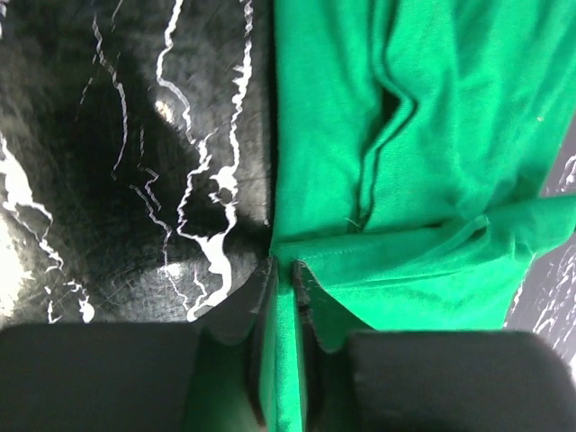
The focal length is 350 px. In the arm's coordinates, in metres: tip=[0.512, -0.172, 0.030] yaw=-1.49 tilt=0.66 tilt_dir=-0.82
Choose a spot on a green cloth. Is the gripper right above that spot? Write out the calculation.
Green cloth: pixel (427, 112)
Going straight down, the gripper lands at: (279, 259)
Error right in the picture ~ 0.072 m
Error up in the picture ~ 0.058 m
Picture right, in the arm's axes = (cos(yaw), sin(yaw)) = (cos(-1.49), sin(-1.49)) = (0.081, -0.997)
Picture up, in the arm's axes = (-sin(yaw), cos(yaw)) = (0.997, 0.081)
Move = error right * picture right + error up * picture up = 0.072 * (0.081, -0.997) + 0.058 * (0.997, 0.081) = (0.064, -0.067) m
New position = tip + move = (0.512, -0.172) + (0.064, -0.067) = (0.576, -0.239) m
Distance to move = sqrt(0.064**2 + (-0.067)**2) = 0.093 m
Lined up (within 0.02 m)? 0.093 >= 0.02, so no
